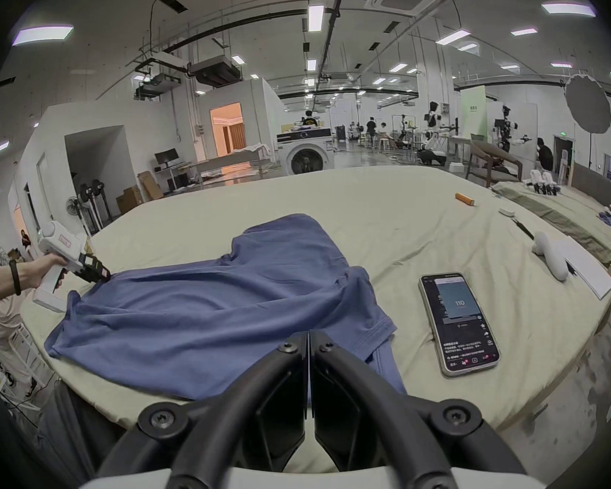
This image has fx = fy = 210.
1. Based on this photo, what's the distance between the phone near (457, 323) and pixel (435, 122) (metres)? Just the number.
5.25
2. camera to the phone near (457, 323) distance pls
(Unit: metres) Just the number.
0.19
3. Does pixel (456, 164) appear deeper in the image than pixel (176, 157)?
no
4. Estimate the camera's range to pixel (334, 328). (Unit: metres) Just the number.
0.22
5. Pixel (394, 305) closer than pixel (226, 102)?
yes
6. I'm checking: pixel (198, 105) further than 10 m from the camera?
no
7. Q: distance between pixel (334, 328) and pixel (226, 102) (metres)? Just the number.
7.78
